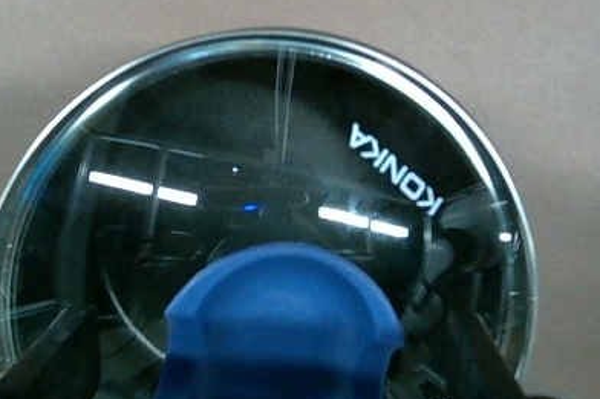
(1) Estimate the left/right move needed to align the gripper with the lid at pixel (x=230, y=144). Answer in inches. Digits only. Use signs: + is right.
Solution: -0.6
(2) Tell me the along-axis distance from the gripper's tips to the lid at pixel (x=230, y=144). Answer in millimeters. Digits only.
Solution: 29
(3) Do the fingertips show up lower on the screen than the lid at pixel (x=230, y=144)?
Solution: yes
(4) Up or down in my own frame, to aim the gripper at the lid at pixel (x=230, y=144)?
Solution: up
